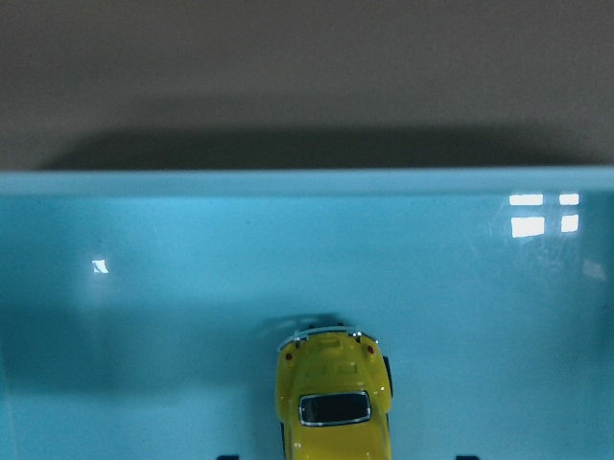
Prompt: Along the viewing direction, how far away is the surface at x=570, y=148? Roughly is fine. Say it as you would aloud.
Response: Nineteen centimetres.

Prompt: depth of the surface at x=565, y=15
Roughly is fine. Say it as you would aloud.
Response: Eighteen centimetres.

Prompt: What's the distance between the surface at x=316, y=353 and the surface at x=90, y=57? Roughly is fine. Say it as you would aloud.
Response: Fifteen centimetres.

